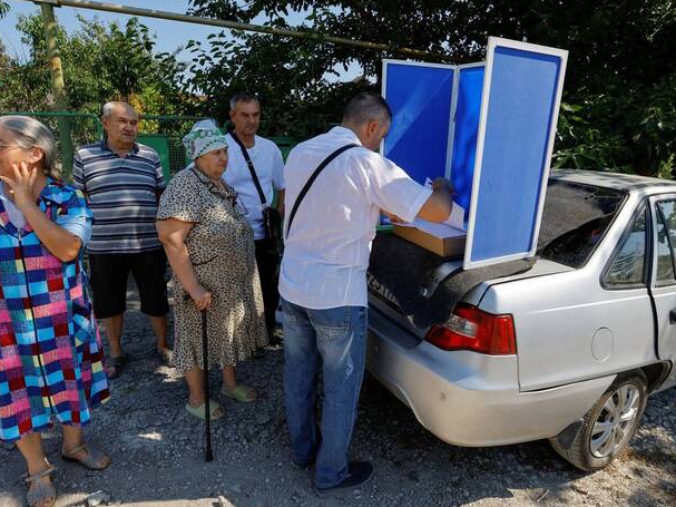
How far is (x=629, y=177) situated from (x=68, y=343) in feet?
10.4

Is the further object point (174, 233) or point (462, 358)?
point (174, 233)

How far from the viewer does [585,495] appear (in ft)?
8.32

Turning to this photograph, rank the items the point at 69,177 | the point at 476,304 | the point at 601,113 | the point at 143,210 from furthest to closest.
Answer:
the point at 69,177
the point at 601,113
the point at 143,210
the point at 476,304

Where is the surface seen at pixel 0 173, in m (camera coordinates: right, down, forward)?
(-1.35, -0.32, 2.14)

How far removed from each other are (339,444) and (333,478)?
0.20 metres

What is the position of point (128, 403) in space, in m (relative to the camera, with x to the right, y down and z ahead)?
(-1.33, 0.96, 3.34)

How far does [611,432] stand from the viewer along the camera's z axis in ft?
8.72

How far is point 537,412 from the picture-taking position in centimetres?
228

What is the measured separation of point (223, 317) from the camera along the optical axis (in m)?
2.97

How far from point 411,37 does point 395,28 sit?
244mm

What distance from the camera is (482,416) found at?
2.19m

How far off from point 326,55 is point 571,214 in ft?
15.6

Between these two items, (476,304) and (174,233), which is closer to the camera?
(476,304)

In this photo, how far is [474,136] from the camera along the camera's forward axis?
2936mm

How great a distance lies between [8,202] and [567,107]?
14.5ft

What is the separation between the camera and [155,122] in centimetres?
687

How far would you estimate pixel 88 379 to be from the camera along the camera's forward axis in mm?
2521

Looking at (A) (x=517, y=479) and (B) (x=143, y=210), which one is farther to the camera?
(B) (x=143, y=210)

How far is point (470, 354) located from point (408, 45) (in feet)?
18.3

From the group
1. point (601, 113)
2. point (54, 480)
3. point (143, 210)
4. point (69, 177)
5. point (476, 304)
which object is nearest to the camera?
point (476, 304)

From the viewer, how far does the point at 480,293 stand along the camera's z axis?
220cm

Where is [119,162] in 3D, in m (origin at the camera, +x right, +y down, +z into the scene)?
(-1.37, -0.58, 3.33)
